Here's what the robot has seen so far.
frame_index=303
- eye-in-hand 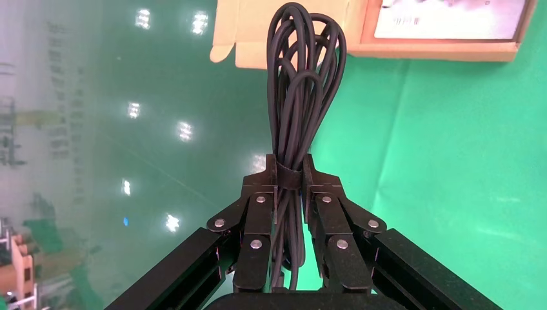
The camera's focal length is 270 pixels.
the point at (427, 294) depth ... 8.2 cm.
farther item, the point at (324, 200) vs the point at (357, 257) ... The point at (324, 200).
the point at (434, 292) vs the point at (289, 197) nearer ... The point at (434, 292).
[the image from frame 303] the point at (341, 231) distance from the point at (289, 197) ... 5.8 cm.
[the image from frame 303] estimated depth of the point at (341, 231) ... 9.8 cm.
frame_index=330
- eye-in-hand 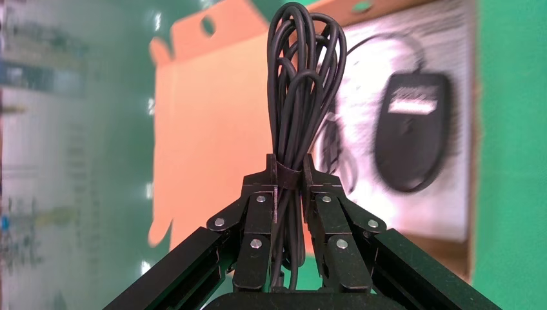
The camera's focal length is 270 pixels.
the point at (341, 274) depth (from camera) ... 8.0 cm.
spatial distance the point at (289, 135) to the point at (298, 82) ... 2.9 cm.
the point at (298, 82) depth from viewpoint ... 13.4 cm.
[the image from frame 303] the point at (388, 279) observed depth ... 9.7 cm.
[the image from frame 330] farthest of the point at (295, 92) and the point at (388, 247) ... The point at (295, 92).
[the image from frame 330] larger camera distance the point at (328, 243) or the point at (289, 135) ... The point at (289, 135).
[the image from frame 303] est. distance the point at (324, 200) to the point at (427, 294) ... 4.7 cm.
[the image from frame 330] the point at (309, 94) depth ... 14.1 cm.
